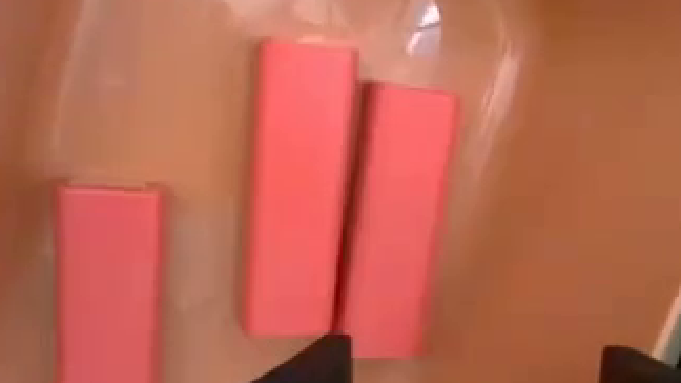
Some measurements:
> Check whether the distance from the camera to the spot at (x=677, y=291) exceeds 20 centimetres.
Nope
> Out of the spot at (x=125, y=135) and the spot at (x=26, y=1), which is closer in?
The spot at (x=26, y=1)
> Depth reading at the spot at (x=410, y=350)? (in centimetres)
19 centimetres
